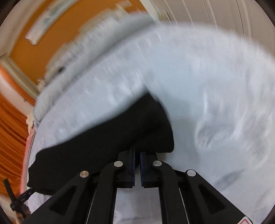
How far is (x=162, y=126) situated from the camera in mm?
148

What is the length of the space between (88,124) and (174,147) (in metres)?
0.247

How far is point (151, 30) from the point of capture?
56.6 centimetres

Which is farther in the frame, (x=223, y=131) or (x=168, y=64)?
(x=168, y=64)

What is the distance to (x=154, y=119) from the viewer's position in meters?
0.154

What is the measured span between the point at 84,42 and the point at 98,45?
21.19 inches

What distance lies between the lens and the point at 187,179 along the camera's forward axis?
0.199ft

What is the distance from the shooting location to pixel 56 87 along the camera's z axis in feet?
2.807

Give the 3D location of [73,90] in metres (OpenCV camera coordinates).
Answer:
(-0.424, -0.143, 0.635)

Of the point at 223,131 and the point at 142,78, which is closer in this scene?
the point at 223,131

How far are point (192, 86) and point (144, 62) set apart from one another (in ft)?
0.659

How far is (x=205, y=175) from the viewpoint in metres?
0.100

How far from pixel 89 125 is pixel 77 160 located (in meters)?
0.107

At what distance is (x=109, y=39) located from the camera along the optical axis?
66.0 cm

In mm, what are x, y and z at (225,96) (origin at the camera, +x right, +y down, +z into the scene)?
(146, -27, 139)

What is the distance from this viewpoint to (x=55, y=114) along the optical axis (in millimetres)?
626

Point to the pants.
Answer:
[110, 141]

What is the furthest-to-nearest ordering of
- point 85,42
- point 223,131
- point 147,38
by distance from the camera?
point 85,42 > point 147,38 > point 223,131
